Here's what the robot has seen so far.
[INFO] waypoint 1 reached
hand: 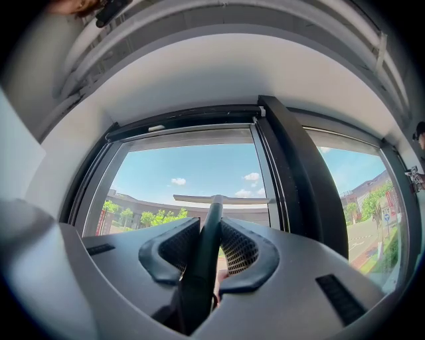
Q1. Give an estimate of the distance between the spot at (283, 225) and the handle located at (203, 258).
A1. About 17.5 centimeters

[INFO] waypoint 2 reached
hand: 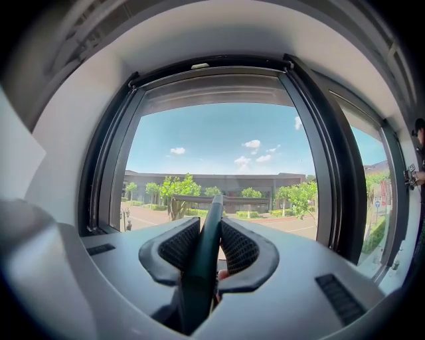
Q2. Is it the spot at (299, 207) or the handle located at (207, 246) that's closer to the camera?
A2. The handle located at (207, 246)

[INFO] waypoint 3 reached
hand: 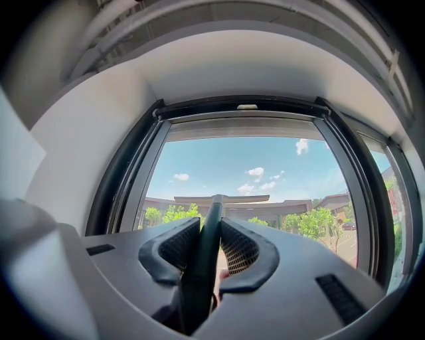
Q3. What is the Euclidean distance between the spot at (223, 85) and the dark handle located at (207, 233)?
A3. About 56.4 centimeters

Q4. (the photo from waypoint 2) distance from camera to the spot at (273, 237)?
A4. About 5.8 centimeters

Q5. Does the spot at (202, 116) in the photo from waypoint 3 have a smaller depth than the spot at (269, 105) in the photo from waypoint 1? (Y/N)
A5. N

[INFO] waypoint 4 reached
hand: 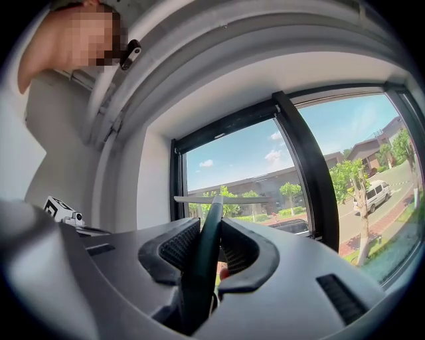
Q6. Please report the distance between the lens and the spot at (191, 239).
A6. About 8.7 centimeters

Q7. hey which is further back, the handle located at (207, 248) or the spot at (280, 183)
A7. The spot at (280, 183)

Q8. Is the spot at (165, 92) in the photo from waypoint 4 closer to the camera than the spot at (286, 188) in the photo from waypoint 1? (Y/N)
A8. N

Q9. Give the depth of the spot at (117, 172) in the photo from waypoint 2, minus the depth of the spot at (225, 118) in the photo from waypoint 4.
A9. -36.3 centimeters

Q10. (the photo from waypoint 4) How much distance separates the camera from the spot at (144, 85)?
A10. About 58.5 centimeters

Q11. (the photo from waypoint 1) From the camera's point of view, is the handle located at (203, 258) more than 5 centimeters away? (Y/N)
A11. Y

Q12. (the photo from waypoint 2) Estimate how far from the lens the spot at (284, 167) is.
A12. About 26.6 centimeters

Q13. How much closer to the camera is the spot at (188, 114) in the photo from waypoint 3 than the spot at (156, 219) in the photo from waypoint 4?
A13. 20.0 centimeters

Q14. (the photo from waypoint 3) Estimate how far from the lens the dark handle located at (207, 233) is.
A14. About 9.4 centimeters

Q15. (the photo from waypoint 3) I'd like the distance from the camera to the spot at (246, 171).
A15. About 29.7 centimeters

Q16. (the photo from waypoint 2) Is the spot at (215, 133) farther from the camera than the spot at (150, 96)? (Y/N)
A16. N

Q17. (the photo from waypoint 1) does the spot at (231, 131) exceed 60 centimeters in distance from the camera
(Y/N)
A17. N

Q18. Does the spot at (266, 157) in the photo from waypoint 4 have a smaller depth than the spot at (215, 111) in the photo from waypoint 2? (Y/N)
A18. N

